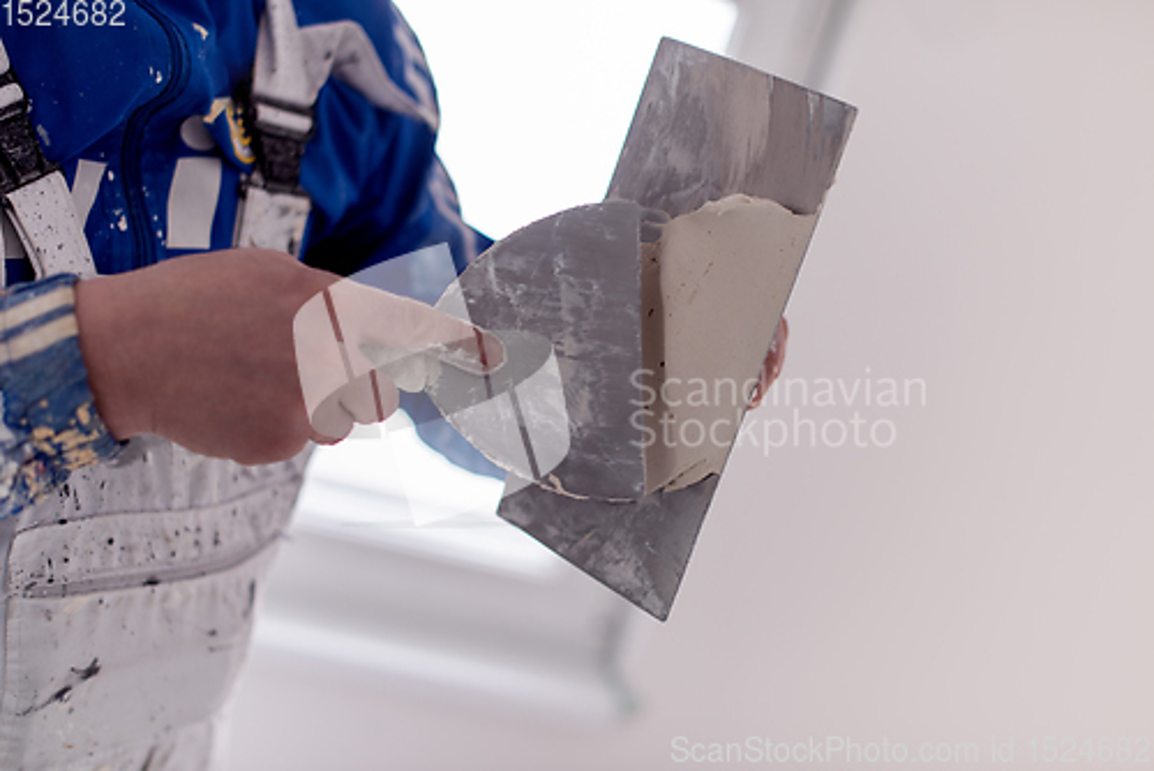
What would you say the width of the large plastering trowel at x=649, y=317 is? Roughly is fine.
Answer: 6 inches
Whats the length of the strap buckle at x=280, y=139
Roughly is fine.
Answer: 2 inches
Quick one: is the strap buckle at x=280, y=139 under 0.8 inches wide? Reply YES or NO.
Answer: NO
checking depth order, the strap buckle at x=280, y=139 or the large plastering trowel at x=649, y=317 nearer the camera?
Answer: the large plastering trowel
